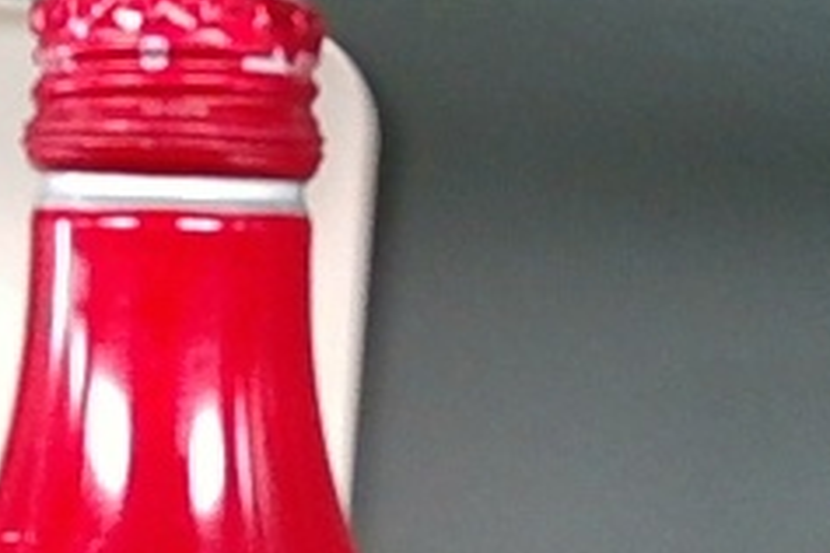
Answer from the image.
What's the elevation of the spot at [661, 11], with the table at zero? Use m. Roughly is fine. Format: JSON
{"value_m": 0.00}

